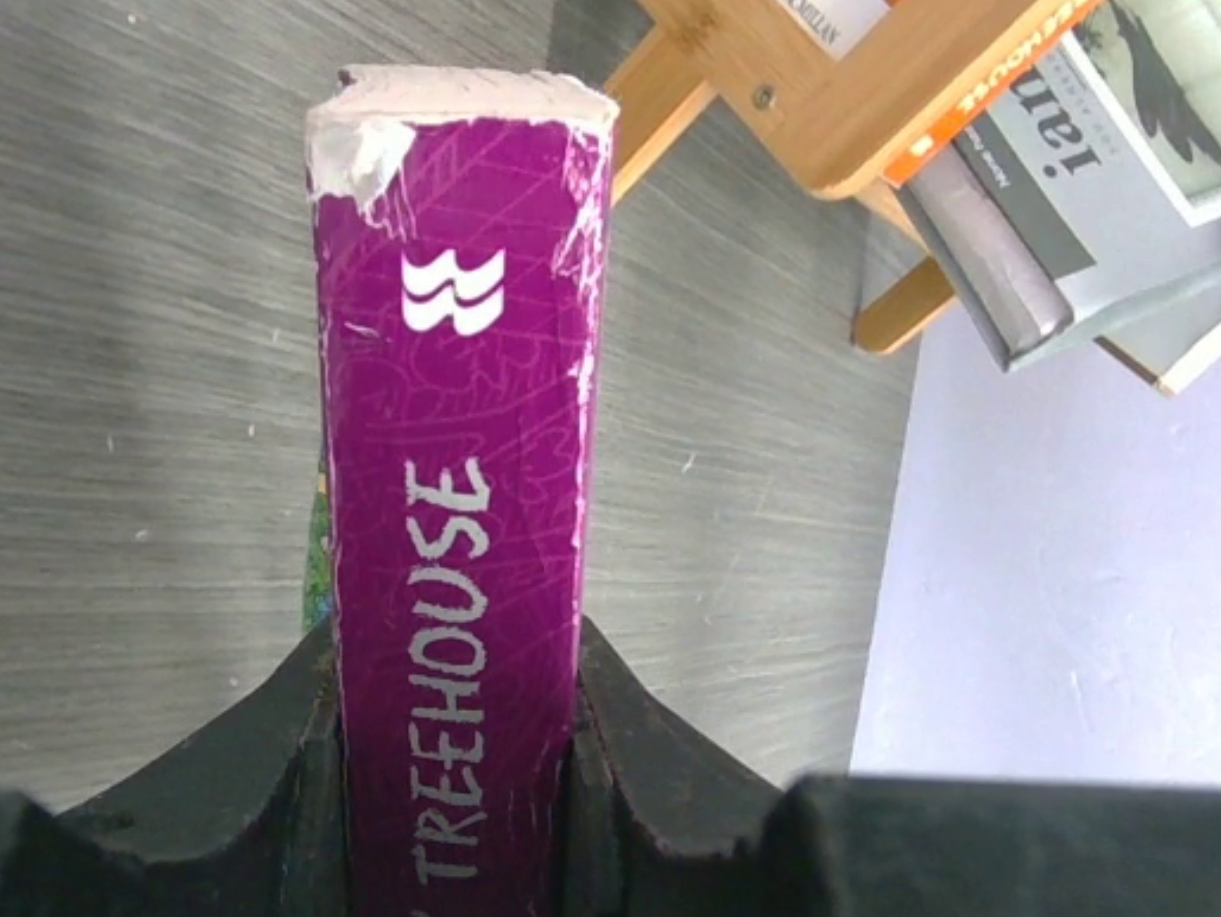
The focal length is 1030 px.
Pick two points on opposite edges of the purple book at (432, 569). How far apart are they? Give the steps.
True span ≈ 2.2 cm
Edge pixels: (332, 564), (581, 578)
Span in the image = √((581 - 332)² + (578 - 564)²) = 249 px
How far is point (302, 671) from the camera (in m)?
0.113
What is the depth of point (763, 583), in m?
0.573
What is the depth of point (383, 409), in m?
0.083
